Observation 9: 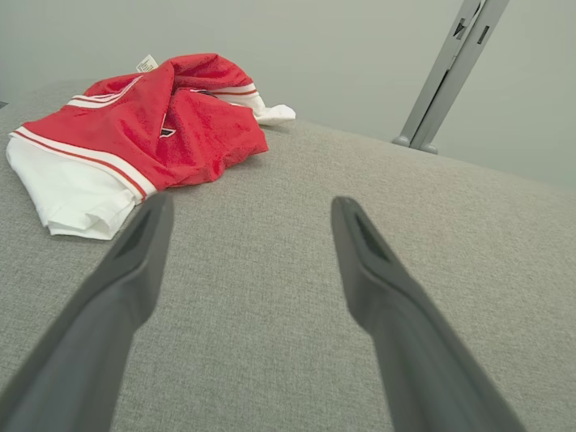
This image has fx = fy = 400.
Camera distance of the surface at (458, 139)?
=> 91.5cm
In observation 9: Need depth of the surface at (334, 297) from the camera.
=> 29.2cm
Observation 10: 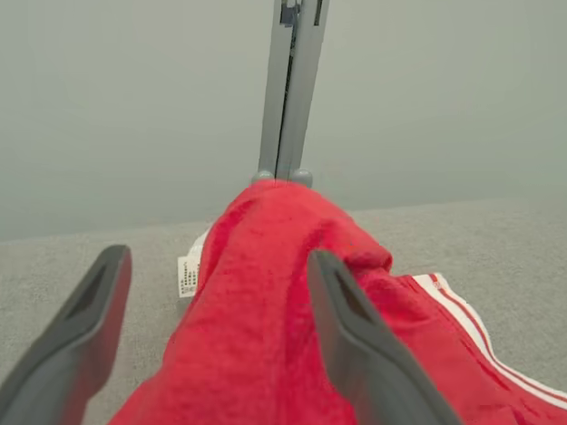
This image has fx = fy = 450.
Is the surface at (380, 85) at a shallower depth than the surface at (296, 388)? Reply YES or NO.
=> NO
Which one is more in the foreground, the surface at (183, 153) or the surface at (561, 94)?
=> the surface at (183, 153)
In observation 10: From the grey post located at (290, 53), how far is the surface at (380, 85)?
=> 15.6cm
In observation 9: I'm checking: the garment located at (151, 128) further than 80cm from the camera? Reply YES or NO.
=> NO
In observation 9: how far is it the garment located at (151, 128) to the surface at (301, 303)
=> 19.6cm
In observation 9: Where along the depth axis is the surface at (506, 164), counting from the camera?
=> 94.3cm
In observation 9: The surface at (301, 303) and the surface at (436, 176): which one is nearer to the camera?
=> the surface at (301, 303)
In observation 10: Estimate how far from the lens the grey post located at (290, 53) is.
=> 66.8cm
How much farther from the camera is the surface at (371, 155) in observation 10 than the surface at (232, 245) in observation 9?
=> 49.8cm
